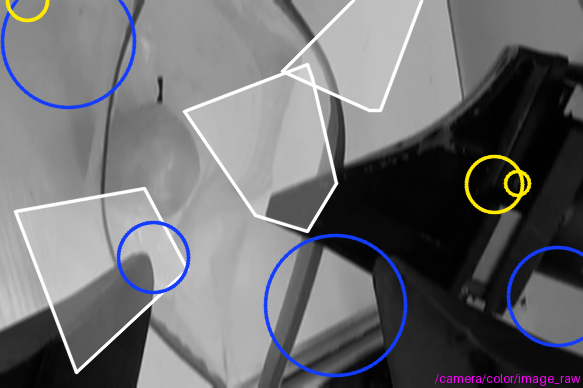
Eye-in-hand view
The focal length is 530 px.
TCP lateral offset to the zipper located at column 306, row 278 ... right: 0.7 inches
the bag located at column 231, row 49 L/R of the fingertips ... left
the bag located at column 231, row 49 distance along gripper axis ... 14.1 inches
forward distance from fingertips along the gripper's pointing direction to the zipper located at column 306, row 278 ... 2.0 inches
